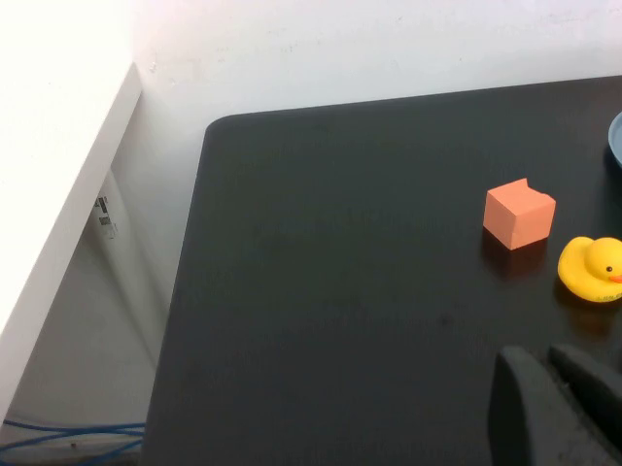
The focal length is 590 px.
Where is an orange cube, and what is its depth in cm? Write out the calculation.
Position in the image: (519, 213)
Edge pixels: (509, 184), (529, 243)
Size in pixels = sqrt((529 - 509)^2 + (243 - 184)^2) = 62 px
Real size ≈ 5.4 cm
Depth = focal length * real size / size in pixels = 590 * 5.4 / 62 = 51.4 cm
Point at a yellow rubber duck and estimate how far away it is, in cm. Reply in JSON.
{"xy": [590, 264], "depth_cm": 44.4}
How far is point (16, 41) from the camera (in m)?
0.652
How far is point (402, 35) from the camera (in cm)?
65.6
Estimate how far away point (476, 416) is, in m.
0.378
